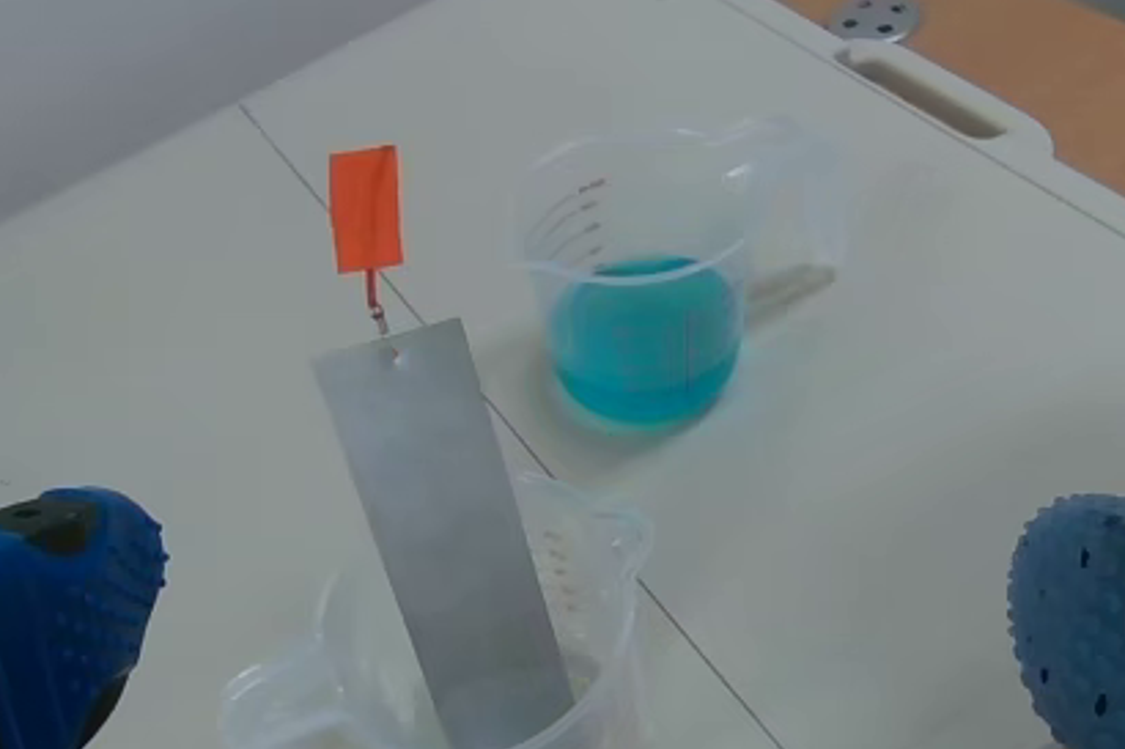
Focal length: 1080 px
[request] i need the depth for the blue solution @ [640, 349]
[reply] 42.0 centimeters.
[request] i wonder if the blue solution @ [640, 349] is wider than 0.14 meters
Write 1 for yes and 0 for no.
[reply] 0
